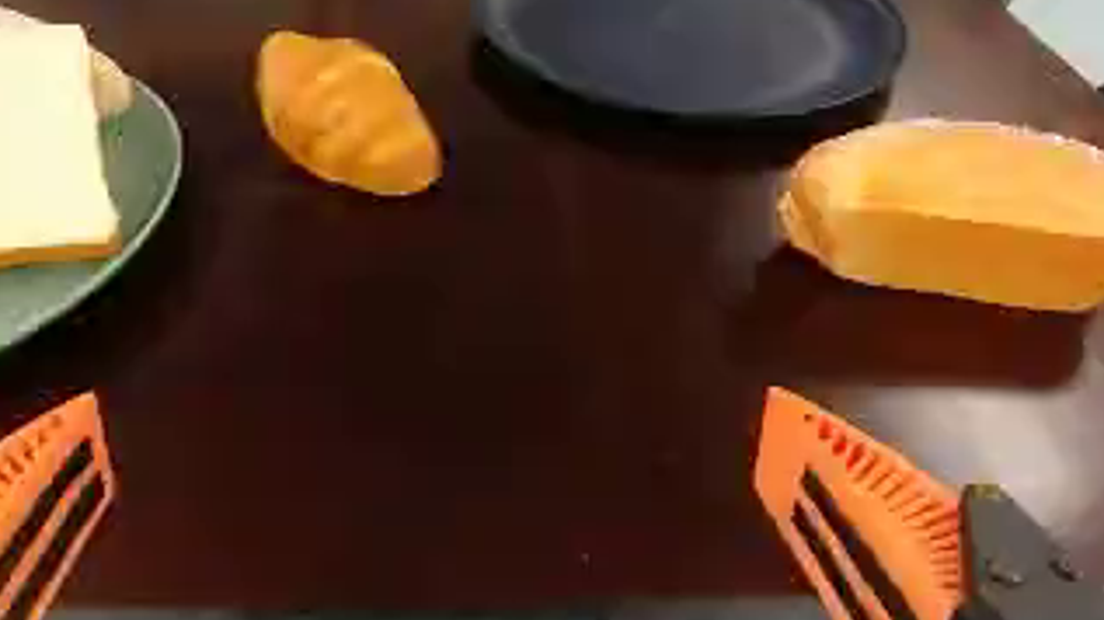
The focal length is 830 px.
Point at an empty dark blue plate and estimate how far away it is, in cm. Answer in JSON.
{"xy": [691, 26], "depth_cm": 51.7}
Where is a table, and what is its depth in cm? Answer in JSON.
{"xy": [471, 499], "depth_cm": 27.2}
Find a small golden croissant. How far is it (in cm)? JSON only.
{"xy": [350, 113], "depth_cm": 38.6}
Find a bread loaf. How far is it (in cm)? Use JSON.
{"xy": [983, 214], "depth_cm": 30.8}
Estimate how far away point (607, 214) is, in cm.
38.3
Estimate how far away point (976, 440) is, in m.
0.29
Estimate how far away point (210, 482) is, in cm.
27.7
